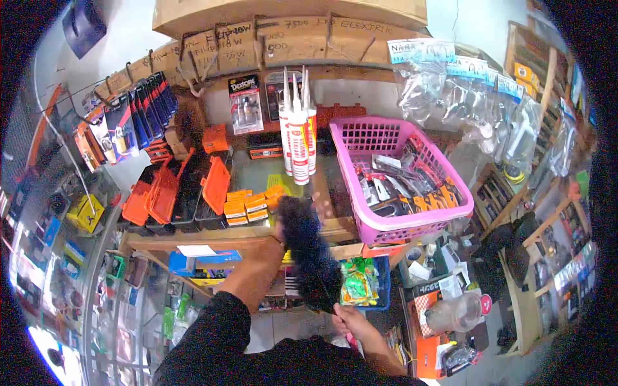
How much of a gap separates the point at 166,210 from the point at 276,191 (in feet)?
1.02

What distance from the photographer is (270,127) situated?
24.63 inches

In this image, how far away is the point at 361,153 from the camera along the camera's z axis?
656 millimetres

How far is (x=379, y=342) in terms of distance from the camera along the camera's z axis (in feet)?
1.12

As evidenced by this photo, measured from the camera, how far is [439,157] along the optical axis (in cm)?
47.1

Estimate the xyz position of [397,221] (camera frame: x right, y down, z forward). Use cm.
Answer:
(18.4, 4.9, 34.6)

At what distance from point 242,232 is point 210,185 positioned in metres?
0.16

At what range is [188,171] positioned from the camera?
0.53 m

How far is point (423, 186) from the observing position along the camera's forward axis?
48.8cm

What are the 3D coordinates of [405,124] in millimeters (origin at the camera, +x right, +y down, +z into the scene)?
(364, -251, 592)

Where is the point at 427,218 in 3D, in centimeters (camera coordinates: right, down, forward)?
(25.3, 4.5, 33.8)

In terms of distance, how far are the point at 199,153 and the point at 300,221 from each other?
1.322ft

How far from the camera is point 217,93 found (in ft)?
2.79

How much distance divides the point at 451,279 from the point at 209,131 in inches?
46.14

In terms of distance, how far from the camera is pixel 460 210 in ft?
1.13

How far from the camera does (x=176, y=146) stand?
563 millimetres
